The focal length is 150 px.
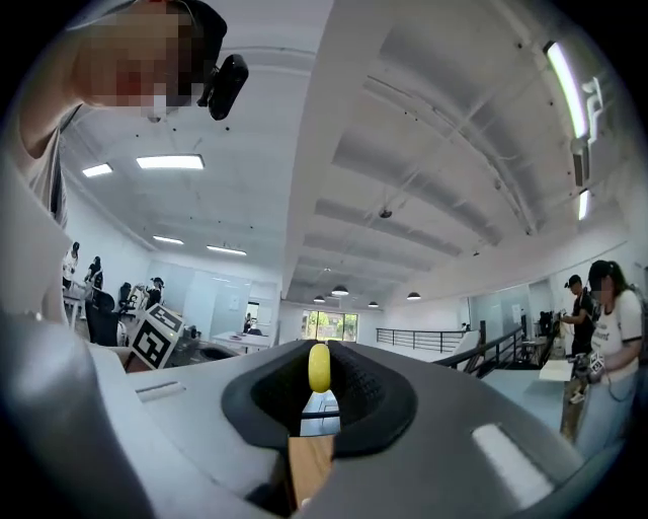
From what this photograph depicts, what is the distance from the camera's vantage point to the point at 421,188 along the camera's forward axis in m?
2.363

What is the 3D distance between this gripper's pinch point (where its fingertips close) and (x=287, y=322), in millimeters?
7052

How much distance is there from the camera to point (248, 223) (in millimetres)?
4182

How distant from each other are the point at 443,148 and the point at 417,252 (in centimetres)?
397.9

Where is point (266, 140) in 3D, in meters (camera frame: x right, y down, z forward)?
(-0.901, -1.955, 1.953)

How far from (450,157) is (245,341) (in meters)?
4.676

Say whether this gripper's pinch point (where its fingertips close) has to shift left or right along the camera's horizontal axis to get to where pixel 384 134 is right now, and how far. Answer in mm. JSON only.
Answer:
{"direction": "right", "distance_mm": 860}

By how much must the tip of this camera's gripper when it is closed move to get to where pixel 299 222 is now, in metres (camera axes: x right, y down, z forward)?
(-0.224, -0.442, 1.291)

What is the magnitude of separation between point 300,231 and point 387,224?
10.263 ft

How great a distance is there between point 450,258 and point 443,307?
1921mm

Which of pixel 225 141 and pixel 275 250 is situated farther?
pixel 275 250

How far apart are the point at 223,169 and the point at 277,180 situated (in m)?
1.148

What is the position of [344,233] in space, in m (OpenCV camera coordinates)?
(0.614, -0.890, 4.414)

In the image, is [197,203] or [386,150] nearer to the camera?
[386,150]

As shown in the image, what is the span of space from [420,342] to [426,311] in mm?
1372

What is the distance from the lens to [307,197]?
1070 millimetres

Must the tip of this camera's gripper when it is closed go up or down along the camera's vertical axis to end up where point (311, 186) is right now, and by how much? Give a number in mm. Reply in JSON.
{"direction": "up", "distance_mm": 580}

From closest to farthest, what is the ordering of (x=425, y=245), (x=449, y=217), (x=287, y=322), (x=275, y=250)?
(x=449, y=217) → (x=425, y=245) → (x=275, y=250) → (x=287, y=322)

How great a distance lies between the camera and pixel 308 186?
0.967m

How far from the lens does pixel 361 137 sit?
71.41 inches

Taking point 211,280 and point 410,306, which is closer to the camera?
point 211,280

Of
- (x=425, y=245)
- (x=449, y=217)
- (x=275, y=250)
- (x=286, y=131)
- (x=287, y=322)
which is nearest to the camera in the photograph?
(x=286, y=131)

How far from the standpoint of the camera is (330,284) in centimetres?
730.3

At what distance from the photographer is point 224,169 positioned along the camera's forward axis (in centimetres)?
243.9

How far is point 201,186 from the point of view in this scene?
9.104ft

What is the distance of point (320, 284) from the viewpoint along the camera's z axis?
7366 mm

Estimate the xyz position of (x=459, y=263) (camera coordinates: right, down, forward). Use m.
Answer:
(5.025, -0.037, 4.600)
